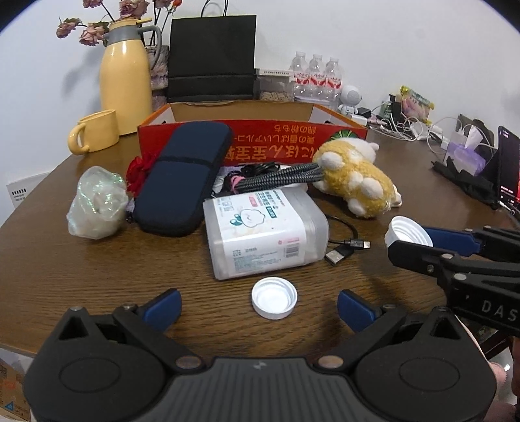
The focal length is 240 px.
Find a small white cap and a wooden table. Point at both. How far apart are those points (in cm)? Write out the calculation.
Small white cap: pixel (275, 298), depth ≈ 15.5 cm
Wooden table: pixel (97, 276), depth ≈ 16.5 cm
Gap in the image plane ≈ 14.4 cm
Depth gap = 16.5 - 15.5 = 1.0 cm
Distance = sqrt(gap in the image plane^2 + depth gap^2) = sqrt(14.4^2 + 1.0^2) = 14.4 cm
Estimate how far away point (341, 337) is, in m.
0.141
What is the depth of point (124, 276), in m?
0.169
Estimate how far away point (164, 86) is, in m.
0.571
